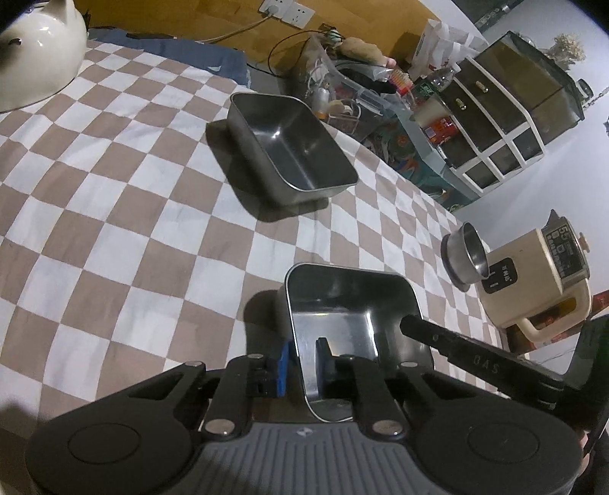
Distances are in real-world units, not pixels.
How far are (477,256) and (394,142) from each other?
1.521 feet

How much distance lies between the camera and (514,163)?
60.6 cm

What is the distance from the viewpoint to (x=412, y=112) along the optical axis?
2.193ft

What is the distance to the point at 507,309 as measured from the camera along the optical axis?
15.22 inches

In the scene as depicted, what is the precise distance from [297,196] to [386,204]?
0.590ft

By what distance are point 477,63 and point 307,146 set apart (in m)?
0.73

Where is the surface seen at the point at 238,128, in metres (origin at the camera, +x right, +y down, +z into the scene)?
(-0.058, -0.133, 0.225)

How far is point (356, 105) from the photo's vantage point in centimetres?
64.2

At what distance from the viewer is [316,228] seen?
0.869 feet

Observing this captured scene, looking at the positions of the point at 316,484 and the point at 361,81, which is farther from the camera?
the point at 361,81

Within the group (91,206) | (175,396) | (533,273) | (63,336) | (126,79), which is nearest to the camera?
(175,396)

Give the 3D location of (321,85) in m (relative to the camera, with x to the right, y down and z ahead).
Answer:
(0.049, -0.513, 0.631)

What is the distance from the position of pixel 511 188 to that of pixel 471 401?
89.9cm

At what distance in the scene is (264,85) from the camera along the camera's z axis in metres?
0.71

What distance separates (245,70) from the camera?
0.62m

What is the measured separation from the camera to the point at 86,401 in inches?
4.47

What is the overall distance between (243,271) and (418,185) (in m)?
0.67

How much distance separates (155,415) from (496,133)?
31.78 inches

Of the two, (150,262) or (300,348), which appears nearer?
(150,262)

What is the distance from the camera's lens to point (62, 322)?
12.3 centimetres

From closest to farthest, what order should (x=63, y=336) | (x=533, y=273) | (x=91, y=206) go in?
1. (x=63, y=336)
2. (x=91, y=206)
3. (x=533, y=273)

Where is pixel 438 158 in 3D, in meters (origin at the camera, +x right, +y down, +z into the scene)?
(0.348, -0.309, 0.627)
